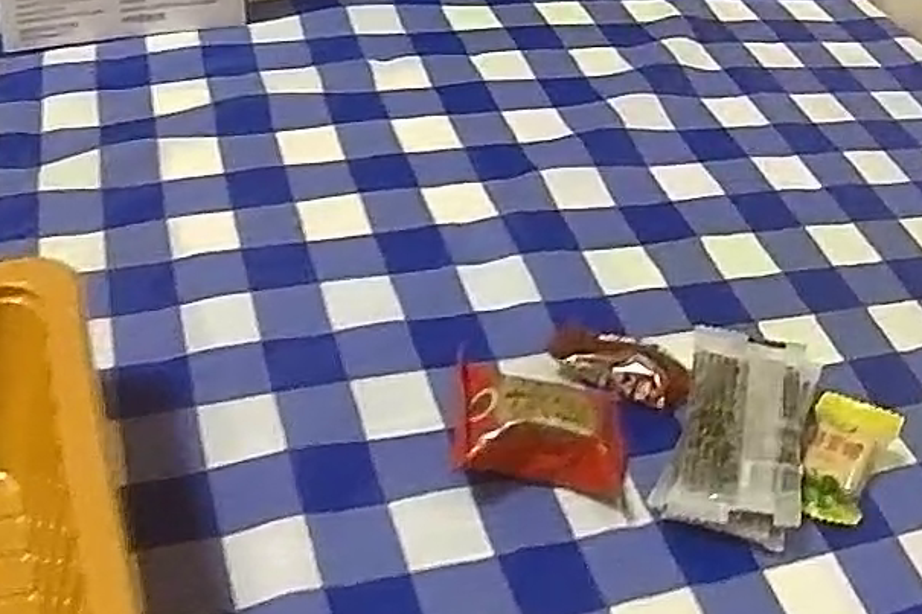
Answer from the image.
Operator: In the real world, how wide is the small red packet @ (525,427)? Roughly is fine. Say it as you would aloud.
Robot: Three centimetres.
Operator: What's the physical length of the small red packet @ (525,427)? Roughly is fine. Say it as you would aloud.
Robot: Six centimetres.
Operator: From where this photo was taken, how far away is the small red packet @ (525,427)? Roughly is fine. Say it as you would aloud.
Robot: Thirty-six centimetres.
